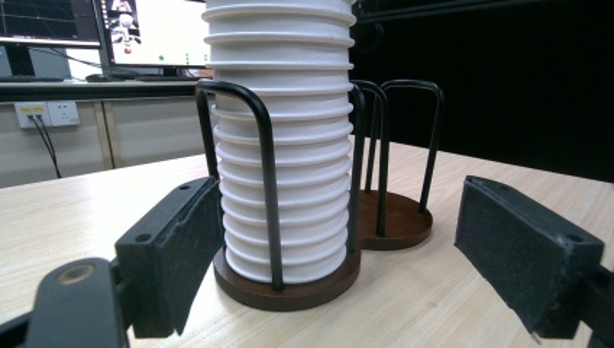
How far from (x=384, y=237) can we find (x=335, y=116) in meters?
0.124

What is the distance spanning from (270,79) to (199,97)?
0.054 m

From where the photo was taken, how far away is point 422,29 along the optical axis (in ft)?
3.681

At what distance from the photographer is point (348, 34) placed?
17.5 centimetres

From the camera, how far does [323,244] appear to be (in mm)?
193

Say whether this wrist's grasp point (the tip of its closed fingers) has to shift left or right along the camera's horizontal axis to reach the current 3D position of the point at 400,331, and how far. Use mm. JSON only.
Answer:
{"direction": "right", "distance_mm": 42}

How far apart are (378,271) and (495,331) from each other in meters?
0.077

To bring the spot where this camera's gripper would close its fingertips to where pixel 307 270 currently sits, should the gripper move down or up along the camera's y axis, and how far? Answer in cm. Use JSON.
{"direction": "down", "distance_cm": 5.1}

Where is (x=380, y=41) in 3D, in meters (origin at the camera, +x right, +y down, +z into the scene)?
(0.291, -0.531, 1.253)

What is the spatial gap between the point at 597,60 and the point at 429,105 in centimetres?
45.0

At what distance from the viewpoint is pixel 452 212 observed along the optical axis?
323 millimetres

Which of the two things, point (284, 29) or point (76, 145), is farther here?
point (76, 145)

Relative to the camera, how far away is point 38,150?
117.2 cm

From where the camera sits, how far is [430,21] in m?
1.085

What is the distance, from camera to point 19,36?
4.422 ft

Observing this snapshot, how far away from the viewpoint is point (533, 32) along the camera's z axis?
32.53 inches

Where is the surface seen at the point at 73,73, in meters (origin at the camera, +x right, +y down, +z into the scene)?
(-1.158, -0.499, 1.541)

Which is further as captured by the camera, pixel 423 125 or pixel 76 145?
pixel 76 145

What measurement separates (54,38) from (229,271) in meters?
1.770

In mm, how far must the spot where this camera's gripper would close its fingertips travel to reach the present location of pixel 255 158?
69

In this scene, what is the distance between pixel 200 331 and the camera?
17.2 centimetres

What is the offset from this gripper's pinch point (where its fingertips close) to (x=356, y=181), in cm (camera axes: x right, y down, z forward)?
(2.4, -0.2, 10.1)

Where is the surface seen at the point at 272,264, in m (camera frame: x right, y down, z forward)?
(-0.020, 0.052, 0.181)

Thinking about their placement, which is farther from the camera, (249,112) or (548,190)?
(548,190)

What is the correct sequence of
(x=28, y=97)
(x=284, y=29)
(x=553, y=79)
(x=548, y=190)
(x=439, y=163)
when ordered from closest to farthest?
(x=284, y=29) → (x=548, y=190) → (x=439, y=163) → (x=553, y=79) → (x=28, y=97)

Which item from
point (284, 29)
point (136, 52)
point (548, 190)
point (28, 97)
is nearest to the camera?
point (284, 29)

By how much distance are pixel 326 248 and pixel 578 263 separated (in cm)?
14.3
